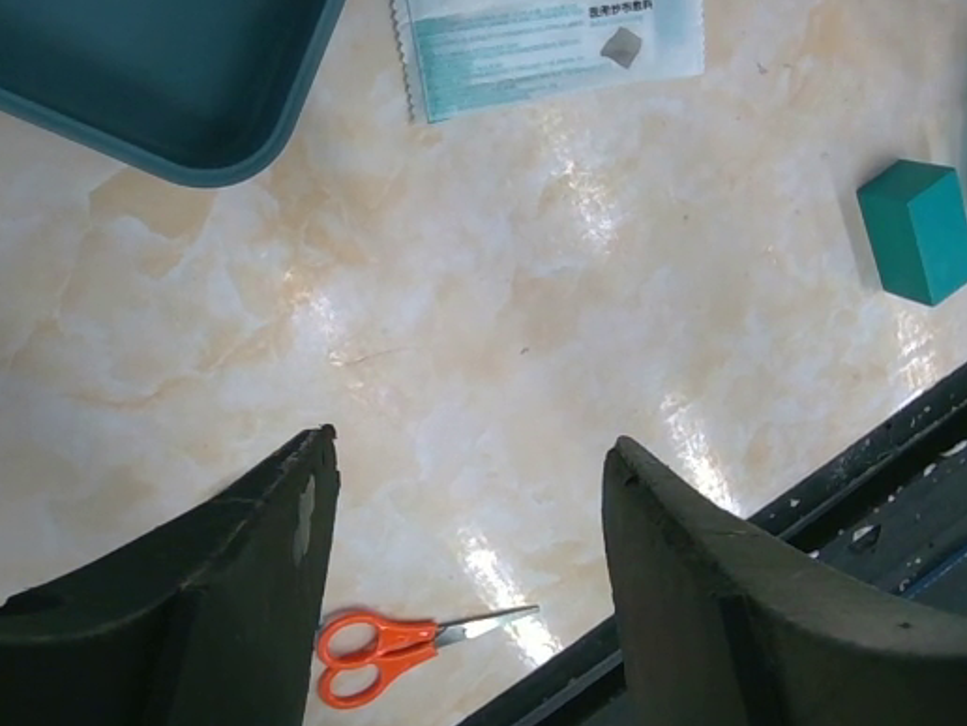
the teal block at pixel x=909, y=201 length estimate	58 mm
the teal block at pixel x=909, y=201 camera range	297 mm
